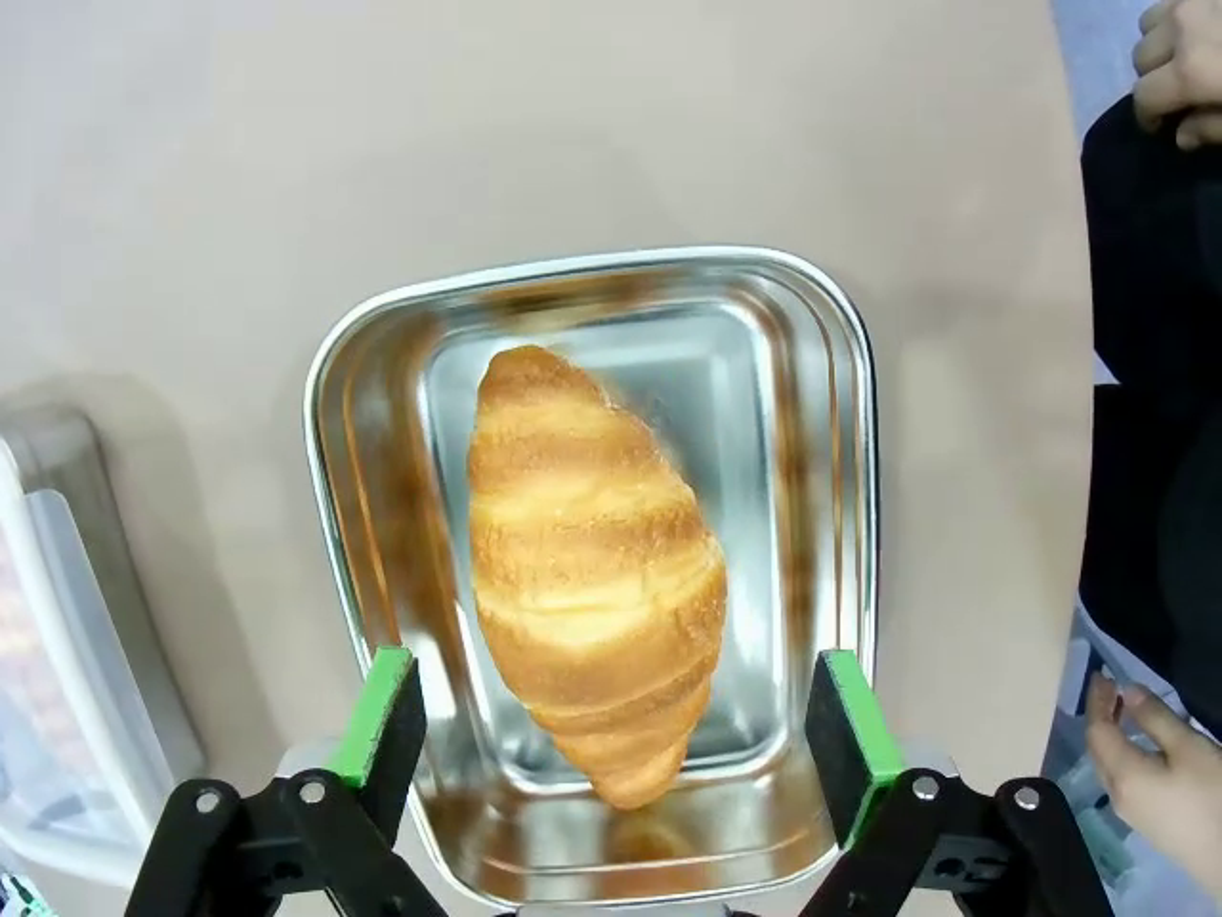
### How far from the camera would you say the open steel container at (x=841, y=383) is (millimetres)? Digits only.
155

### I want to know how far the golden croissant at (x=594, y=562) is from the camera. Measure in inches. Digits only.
6.4

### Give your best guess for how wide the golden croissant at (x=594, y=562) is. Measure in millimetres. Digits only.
66

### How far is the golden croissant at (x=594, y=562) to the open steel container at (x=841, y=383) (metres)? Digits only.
0.072

